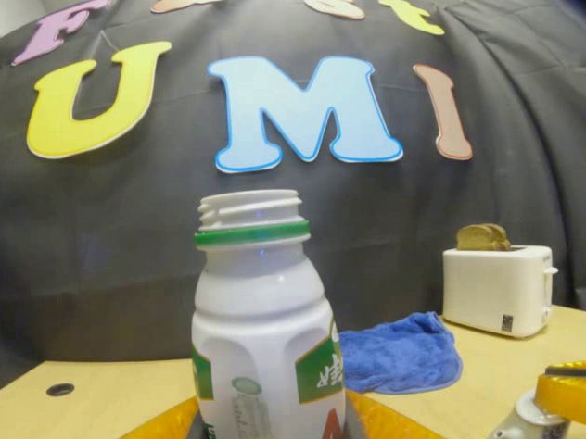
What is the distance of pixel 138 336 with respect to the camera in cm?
44.5

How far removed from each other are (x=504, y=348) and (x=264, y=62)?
2.481 feet

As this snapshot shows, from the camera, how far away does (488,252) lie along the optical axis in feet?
1.53

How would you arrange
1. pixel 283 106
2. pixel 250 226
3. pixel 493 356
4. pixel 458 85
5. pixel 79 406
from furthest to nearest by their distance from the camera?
pixel 458 85
pixel 283 106
pixel 493 356
pixel 79 406
pixel 250 226

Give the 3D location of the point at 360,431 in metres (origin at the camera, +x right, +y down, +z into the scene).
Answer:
(0.029, 0.090, 0.084)

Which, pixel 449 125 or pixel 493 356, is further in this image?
pixel 449 125

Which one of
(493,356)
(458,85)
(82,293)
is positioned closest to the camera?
(493,356)

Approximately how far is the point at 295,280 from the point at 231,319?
0.079ft

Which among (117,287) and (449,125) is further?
(449,125)

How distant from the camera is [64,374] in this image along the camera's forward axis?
360 millimetres

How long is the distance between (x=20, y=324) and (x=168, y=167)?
49.1cm

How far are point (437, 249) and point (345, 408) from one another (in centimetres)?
56.5

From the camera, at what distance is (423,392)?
11.35 inches

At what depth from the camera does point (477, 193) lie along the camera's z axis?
63.0cm

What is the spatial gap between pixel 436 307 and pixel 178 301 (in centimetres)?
53.9

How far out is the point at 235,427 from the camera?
77 millimetres

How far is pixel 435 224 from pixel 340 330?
32.2 centimetres

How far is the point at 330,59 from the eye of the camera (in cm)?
57.5

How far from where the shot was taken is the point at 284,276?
8.8 cm

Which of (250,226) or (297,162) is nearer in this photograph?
(250,226)

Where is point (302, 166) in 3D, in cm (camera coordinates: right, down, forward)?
(1.9, -11.1, 53.2)

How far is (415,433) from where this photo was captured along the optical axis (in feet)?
0.25

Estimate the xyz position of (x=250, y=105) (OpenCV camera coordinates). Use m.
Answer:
(-0.074, -0.249, 0.520)
